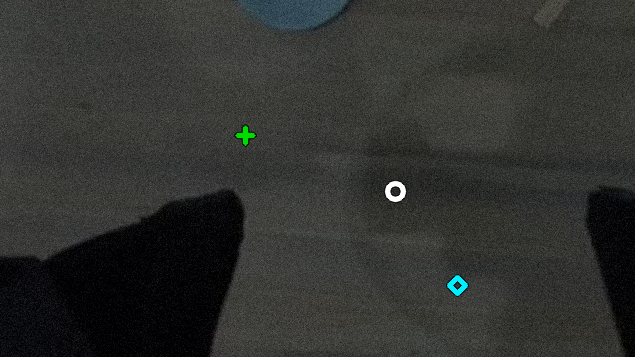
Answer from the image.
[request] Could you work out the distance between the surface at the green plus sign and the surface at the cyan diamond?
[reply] 16.6 cm
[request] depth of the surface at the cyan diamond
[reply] 48.6 cm
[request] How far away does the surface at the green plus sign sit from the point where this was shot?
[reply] 49.0 cm
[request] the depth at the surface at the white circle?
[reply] 48.3 cm
